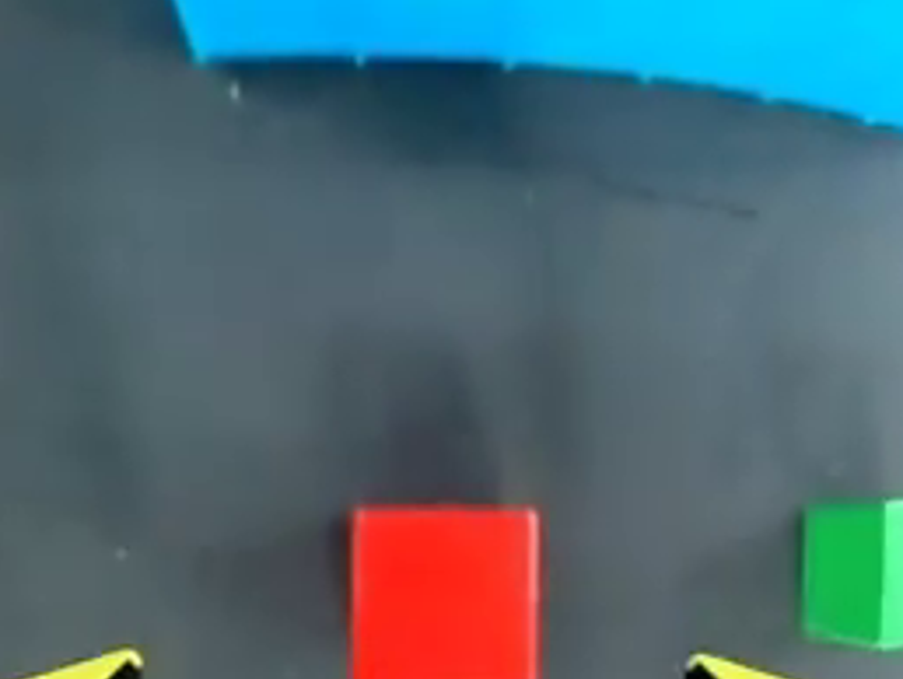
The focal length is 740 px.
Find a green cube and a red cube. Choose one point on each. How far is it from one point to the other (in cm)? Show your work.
Green cube: pixel (897, 572), depth ≈ 11.9 cm
Red cube: pixel (449, 600), depth ≈ 11.2 cm
Difference in the image plane ≈ 8.9 cm
Depth difference = 11.9 − 11.2 = 0.7 cm
Distance = √(difference in the image plane² + depth difference²) = √(8.9² + 0.7²) = 8.9 cm
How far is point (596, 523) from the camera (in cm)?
14.5
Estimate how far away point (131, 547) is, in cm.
13.6
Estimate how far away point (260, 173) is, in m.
0.151
